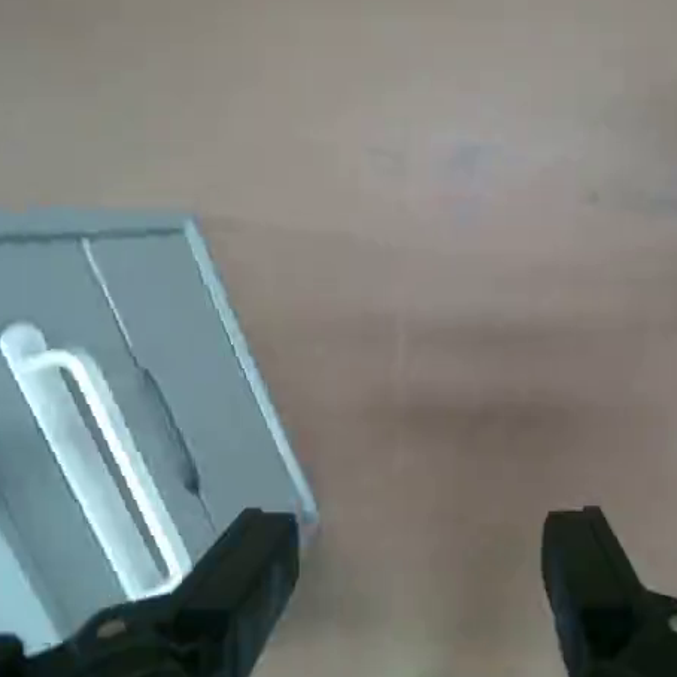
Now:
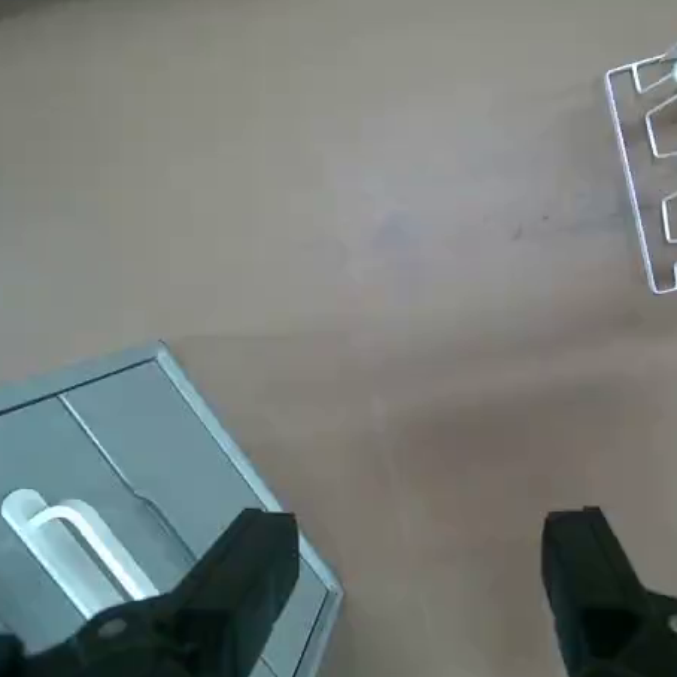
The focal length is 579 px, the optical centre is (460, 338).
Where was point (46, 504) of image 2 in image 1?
[48, 346]
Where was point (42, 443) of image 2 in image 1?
[53, 283]
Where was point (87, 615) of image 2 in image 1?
[67, 474]
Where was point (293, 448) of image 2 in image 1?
[303, 360]
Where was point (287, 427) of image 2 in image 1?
[302, 337]
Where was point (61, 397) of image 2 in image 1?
[83, 243]
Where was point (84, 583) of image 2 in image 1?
[70, 440]
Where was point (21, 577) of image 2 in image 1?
[6, 416]
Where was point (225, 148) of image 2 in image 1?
[309, 24]
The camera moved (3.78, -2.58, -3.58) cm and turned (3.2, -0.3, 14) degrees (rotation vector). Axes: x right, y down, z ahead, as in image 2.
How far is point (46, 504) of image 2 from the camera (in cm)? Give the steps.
Same point in image 1: (48, 346)
Lens distortion: small
Without the rotation = (48, 346) rotated by (-3.2, 0.3, -14) degrees = (68, 478)
Shift in y = 478 - 504 = -26 px
Pixels from centre = 478 - 338 = 140 px
Depth = (focal length * move down - pixels from centre * move ahead) / shift = (579 * (-2.58) - 140 * (-3.58)) / (-26) = (-1493.82 - (-501.2)) / (-26) = -992.62 / (-26) = 38.2 cm
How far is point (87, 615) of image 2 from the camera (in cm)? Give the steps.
Same point in image 1: (67, 474)
Lens distortion: small
Without the rotation = (67, 474) rotated by (-3.2, 0.3, -14) degrees = (113, 601)
Shift in x = 113 - 87 = 26 px
Pixels from centre = 113 - 460 = -347 px
Depth = (focal length * move right - pixels from centre * move ahead) / shift = (579 * 3.78 - (-347) * (-3.58)) / 26 = (2188.62 - 1242.26) / 26 = 946.36 / 26 = 36.4 cm
